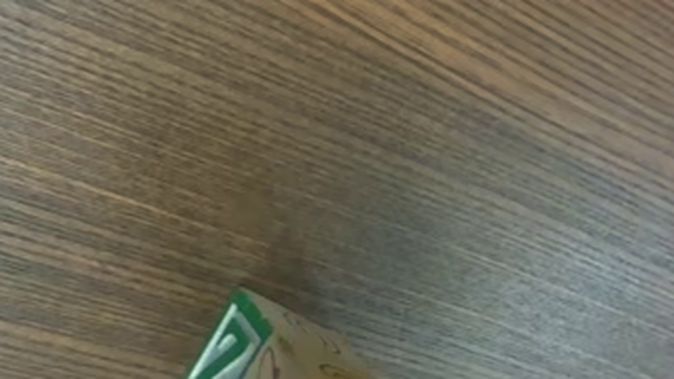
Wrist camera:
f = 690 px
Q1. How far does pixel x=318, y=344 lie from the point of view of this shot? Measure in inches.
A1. 5.9 in

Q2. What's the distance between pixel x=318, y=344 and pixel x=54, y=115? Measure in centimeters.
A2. 7.6 cm

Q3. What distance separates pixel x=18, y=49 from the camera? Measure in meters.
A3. 0.137 m

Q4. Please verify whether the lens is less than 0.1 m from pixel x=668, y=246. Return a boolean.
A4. False

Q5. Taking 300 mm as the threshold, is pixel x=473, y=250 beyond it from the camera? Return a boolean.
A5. False

